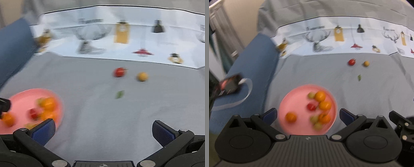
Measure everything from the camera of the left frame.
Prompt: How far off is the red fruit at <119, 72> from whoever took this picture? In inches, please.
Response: Approx. 18.9 in

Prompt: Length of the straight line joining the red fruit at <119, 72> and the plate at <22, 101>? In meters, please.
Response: Approx. 0.316 m

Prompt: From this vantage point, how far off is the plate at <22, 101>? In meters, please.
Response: Approx. 0.402 m

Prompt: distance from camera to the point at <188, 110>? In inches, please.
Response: Approx. 14.0 in

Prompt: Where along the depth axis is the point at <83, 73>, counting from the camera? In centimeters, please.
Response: Approx. 51.5 cm

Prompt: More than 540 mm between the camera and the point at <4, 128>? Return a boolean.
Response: False

